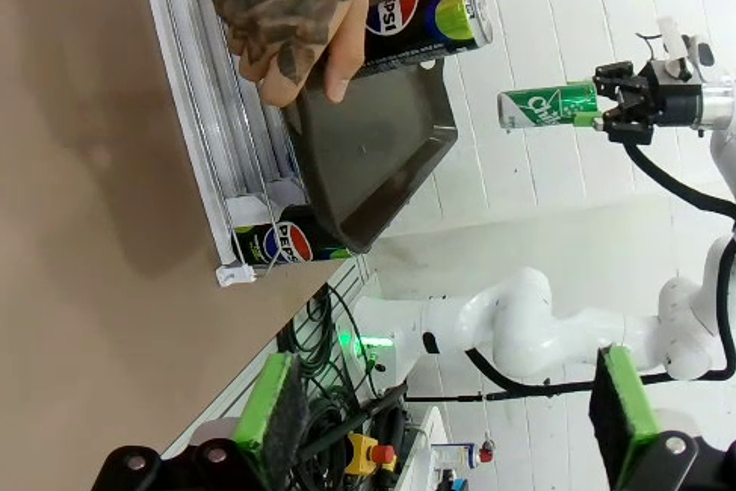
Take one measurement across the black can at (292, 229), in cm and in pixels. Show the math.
True size ≈ 5.1 cm
Edge pixels: (290, 207), (295, 262)
Apparent size = √((295 − 290)² + (262 − 207)²) = 55 px
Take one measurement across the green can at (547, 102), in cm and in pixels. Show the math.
True size ≈ 5.0 cm
Edge pixels: (546, 87), (550, 125)
Apparent size = √((550 − 546)² + (125 − 87)²) = 38 px
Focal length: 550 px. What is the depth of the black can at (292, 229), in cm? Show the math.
Distance = focal length × true size / apparent size = 550 × 5.1 / 55 = 51.0 cm
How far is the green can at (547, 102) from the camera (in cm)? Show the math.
Distance = focal length × true size / apparent size = 550 × 5.0 / 38 = 72.4 cm
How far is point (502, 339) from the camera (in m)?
0.927
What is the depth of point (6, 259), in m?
0.317
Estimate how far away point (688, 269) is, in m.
1.875
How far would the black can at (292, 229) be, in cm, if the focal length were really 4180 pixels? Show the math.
Distance = focal length × true size / apparent size = 4180 × 5.1 / 55 = 387.6 cm
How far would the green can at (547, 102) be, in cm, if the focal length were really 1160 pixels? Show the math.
Distance = focal length × true size / apparent size = 1160 × 5.0 / 38 = 152.6 cm
